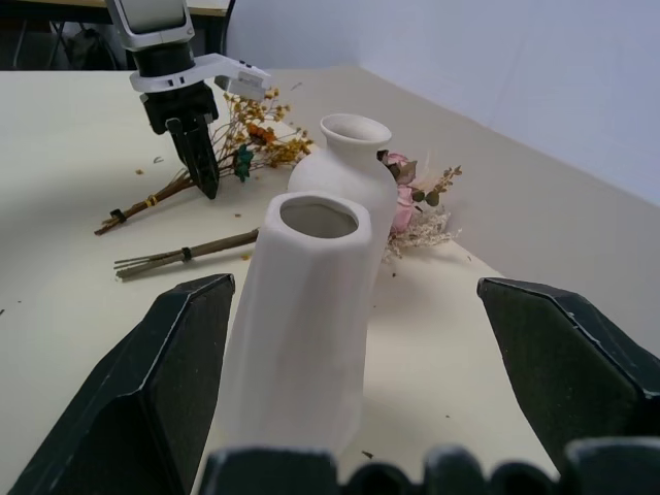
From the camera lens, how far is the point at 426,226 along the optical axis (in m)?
0.43

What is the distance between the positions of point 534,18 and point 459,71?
144 mm

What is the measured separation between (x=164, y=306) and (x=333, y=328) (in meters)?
0.10

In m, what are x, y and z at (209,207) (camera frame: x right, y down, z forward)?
(-0.118, -0.041, 0.414)

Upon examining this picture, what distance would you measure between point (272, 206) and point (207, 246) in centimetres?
19.5

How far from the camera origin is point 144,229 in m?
0.37

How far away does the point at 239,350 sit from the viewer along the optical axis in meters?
0.17

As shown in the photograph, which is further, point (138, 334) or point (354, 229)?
point (354, 229)

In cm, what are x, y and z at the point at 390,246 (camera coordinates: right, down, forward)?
(6.4, -0.1, 39.8)

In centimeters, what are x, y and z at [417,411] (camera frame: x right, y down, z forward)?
(5.8, 10.4, 25.6)

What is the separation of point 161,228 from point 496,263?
1.086ft

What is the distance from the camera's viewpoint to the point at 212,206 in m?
0.42

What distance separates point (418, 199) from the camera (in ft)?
1.45

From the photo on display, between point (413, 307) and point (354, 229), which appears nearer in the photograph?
point (354, 229)

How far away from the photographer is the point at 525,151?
71.6cm

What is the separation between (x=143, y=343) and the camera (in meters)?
0.07

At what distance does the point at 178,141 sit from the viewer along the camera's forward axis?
38.4 centimetres

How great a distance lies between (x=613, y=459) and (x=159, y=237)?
0.37 m

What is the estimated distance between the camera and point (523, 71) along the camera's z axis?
65.7 cm

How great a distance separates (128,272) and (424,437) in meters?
0.24

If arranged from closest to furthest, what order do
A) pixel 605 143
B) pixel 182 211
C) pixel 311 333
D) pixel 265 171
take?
pixel 311 333 < pixel 182 211 < pixel 265 171 < pixel 605 143

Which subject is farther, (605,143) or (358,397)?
(605,143)

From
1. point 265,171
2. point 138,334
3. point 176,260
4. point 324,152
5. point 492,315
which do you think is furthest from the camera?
point 265,171
